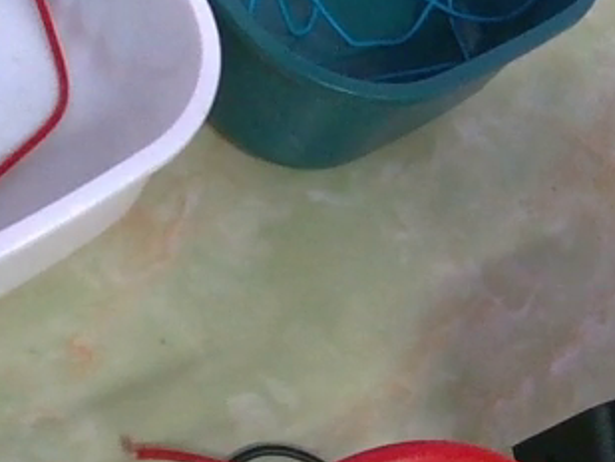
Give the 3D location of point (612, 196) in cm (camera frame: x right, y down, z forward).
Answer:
(12.9, -1.4, 34.9)

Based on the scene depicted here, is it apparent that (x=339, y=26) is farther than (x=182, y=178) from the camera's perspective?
Yes

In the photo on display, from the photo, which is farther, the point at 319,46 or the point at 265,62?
the point at 319,46

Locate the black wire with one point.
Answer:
(259, 449)

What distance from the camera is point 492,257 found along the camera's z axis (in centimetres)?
31.0

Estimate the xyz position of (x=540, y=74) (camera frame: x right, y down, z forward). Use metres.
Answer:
(0.104, -0.070, 0.369)

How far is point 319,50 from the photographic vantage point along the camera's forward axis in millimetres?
320

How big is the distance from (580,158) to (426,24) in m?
0.088

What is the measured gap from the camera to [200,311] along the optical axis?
0.835 feet

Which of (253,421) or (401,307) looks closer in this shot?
(253,421)

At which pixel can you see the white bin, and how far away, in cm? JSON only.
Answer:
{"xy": [192, 46], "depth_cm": 22.4}

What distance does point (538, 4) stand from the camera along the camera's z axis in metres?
0.320

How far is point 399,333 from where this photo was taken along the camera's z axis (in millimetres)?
279

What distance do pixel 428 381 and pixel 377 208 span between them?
0.224 feet

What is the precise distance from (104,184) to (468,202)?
171 mm

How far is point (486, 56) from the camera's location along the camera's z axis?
25.9cm

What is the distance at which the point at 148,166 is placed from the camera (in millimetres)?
196

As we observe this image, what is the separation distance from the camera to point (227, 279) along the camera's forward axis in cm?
26.3
